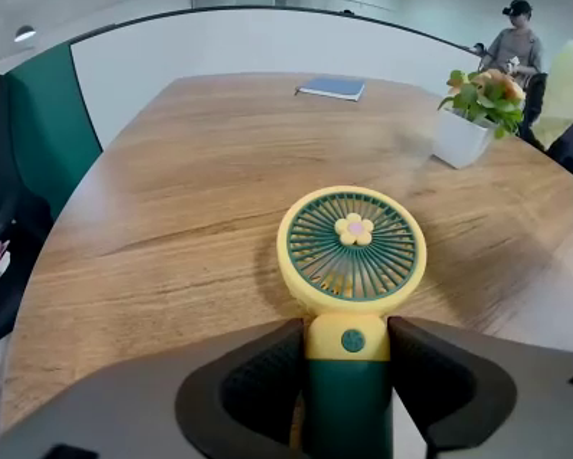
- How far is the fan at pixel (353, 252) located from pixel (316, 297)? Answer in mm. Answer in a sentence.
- The straight-line distance between the fan at pixel (353, 252) and pixel (316, 297) is 27 mm.
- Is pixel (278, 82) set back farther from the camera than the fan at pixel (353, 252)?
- Yes
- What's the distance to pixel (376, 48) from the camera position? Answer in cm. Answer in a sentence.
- From the lens, pixel (376, 48) is about 63.6 cm away.
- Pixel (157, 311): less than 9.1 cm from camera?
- No
